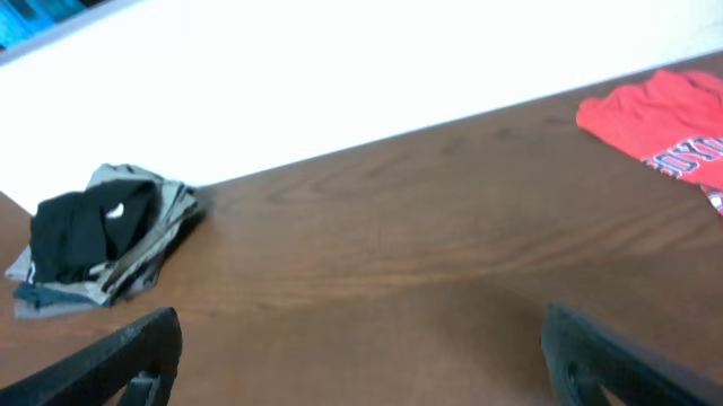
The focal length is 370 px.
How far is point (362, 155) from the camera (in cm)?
69.4
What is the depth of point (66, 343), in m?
0.59
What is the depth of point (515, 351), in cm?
35.5
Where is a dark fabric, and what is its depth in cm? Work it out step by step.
Location: (79, 238)
Edge pixels: (32, 235), (147, 228)
Apparent size = sqrt((147 - 32)**2 + (235 - 228)**2) = 115 px
True size ~ 19.5 cm
Distance = focal length * true size / apparent size = 370 * 19.5 / 115 = 62.7 cm
